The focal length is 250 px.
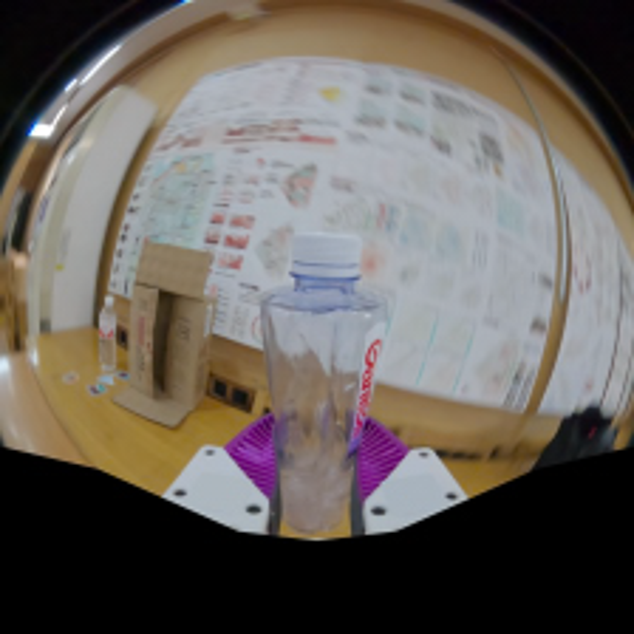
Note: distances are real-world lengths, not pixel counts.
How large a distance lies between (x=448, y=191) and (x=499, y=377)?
0.571m

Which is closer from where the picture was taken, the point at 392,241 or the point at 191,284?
the point at 191,284

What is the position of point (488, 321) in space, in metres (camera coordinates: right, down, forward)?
(0.480, 0.014, 0.575)

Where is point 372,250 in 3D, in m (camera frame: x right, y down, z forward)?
(0.142, -0.170, 0.617)

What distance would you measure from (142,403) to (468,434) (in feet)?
3.114

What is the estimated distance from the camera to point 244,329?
2.214ft

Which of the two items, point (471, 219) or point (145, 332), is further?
point (471, 219)

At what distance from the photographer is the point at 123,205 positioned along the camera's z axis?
2.431 ft

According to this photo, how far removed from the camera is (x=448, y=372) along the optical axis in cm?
60.2

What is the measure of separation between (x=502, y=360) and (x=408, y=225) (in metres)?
0.485

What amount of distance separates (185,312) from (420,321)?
0.591 meters

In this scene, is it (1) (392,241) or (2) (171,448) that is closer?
(2) (171,448)

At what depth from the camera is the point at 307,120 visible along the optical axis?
61.3cm

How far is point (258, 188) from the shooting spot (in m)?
0.650

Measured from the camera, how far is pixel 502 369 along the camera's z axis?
22.61 inches

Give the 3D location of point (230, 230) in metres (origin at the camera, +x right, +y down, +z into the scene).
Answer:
(-0.256, -0.252, 0.671)

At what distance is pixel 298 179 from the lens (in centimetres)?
63.0

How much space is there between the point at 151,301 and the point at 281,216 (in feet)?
1.347

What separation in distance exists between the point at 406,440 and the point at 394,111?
1047 millimetres

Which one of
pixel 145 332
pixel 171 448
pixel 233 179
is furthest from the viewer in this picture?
pixel 233 179

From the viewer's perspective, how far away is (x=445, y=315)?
59.5cm

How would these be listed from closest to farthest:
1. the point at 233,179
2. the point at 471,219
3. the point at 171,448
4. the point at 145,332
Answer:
the point at 171,448 < the point at 145,332 < the point at 471,219 < the point at 233,179

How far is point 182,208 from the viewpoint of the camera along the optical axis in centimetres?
69.8
